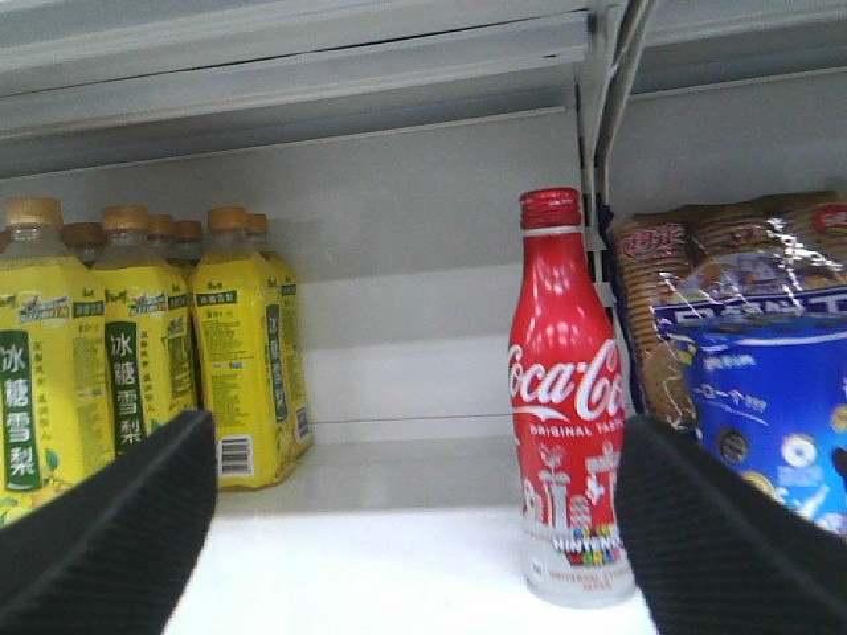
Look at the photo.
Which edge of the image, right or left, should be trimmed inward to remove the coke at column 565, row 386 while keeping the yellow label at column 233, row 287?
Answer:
right
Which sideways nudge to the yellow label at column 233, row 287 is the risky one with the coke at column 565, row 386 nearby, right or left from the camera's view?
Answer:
right
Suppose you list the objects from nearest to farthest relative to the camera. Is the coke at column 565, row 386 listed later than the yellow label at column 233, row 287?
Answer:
no
